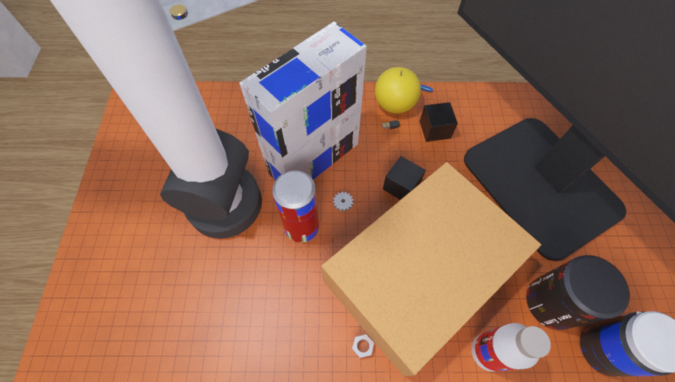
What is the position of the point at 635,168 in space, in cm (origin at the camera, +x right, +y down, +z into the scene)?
(36.0, -2.7, 46.8)

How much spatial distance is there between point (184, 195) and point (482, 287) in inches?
15.13

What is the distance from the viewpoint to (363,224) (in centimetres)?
60.0

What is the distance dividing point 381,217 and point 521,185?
26.1 cm

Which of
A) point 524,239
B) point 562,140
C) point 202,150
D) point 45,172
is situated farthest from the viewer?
point 45,172

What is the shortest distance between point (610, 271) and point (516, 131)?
0.289 meters

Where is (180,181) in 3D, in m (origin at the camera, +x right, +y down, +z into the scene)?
(-0.192, -0.011, 0.473)

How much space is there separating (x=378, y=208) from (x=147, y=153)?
39.9 cm

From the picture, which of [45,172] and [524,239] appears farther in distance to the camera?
[45,172]

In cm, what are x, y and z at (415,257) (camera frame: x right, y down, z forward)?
(10.0, 8.4, 49.2)

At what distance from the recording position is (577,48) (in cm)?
46.4

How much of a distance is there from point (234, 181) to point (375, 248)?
8.06 inches

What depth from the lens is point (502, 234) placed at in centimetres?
50.6

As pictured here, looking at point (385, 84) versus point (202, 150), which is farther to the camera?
point (385, 84)

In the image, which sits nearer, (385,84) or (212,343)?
(212,343)

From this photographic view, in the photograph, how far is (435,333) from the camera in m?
0.451

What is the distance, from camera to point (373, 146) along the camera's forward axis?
2.182 ft

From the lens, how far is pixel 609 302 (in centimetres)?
44.1

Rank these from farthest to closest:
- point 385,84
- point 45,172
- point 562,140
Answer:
point 45,172
point 385,84
point 562,140

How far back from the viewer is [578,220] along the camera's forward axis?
1.948 ft

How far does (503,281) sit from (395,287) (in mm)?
135

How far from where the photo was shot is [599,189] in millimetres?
617

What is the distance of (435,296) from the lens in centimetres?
47.0
